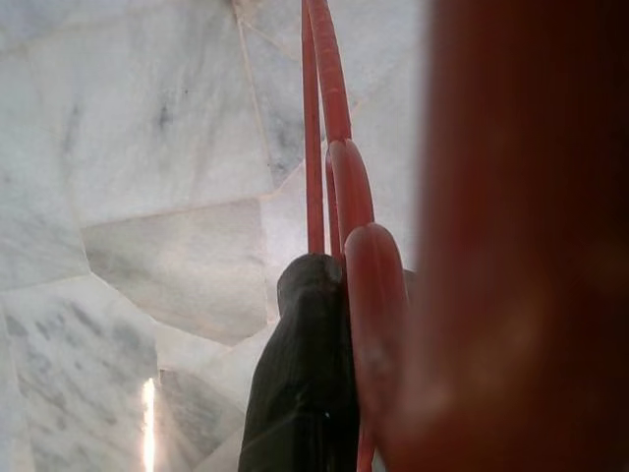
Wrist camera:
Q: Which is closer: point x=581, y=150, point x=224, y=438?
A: Point x=581, y=150
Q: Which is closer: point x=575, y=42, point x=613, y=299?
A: Point x=613, y=299
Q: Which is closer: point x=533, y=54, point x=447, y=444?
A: Point x=447, y=444
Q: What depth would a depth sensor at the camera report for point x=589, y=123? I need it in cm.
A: 12.6 centimeters
